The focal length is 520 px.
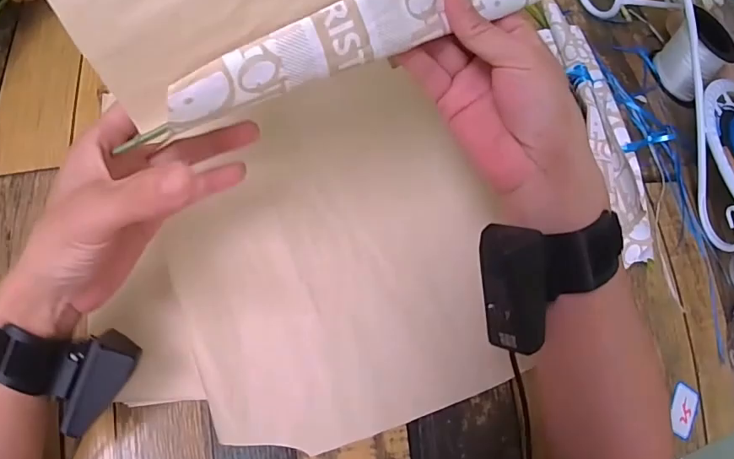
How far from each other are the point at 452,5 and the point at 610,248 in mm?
155

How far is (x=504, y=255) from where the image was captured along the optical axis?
0.240 metres

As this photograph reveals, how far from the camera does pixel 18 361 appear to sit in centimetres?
22.7

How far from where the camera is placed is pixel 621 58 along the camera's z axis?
1.871ft

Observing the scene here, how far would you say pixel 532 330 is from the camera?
0.267 meters

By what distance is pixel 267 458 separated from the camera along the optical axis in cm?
32.6

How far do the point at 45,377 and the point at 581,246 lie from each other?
0.304 meters

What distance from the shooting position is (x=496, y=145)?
0.902 feet

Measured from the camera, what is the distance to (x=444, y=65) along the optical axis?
300 millimetres

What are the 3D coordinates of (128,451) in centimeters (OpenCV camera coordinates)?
(-15.9, 15.4, 30.6)

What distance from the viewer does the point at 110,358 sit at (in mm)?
262

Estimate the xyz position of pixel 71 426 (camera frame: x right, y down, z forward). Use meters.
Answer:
(-0.173, 0.120, 0.258)

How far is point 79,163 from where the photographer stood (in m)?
0.241

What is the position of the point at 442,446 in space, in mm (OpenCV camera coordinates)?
(60, 154, 351)
